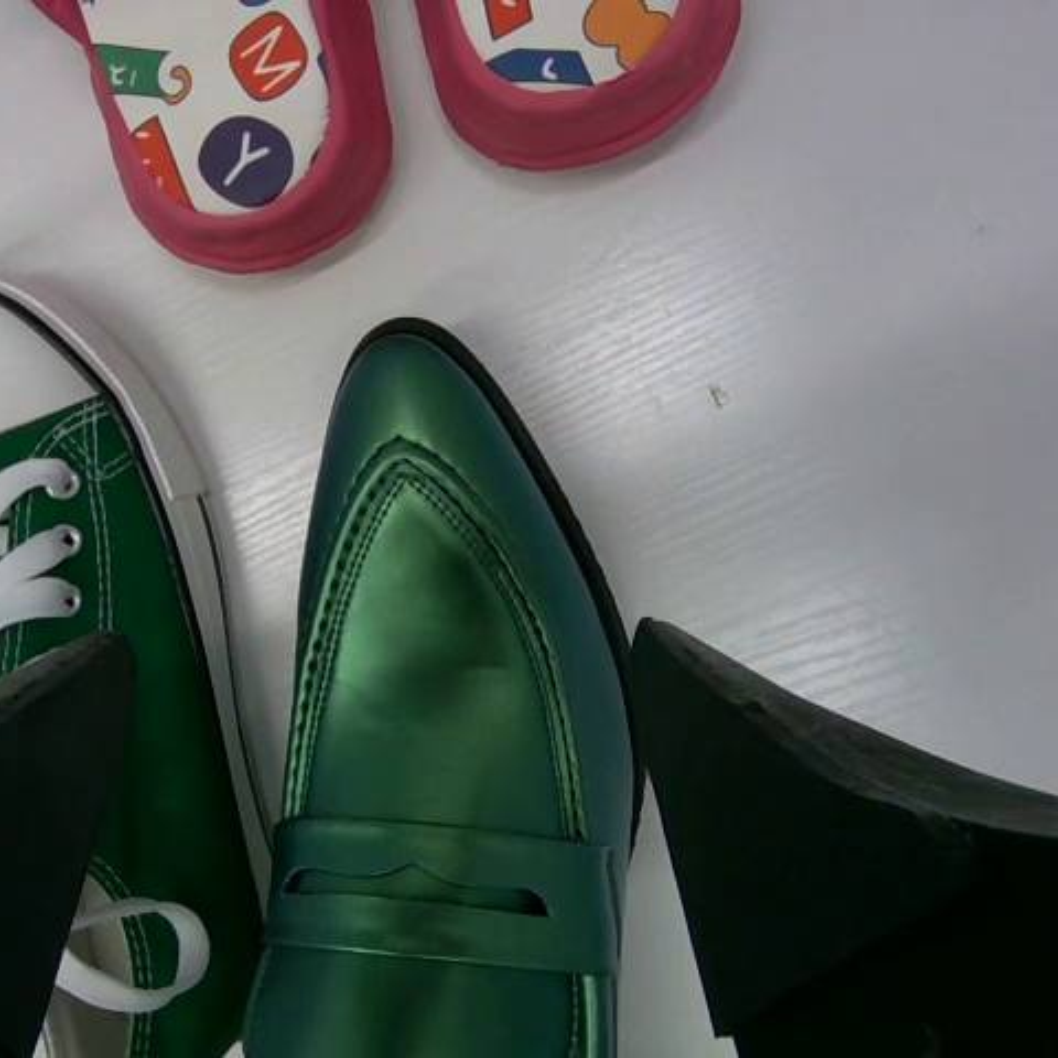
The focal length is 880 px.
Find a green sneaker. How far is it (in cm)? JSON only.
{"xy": [45, 474], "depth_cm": 24.7}
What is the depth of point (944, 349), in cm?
25.0
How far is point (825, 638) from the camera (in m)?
0.260
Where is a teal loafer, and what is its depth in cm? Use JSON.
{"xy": [461, 792], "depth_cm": 21.7}
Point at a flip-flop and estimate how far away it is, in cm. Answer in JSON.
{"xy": [545, 82], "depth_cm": 22.2}
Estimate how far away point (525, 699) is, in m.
0.221
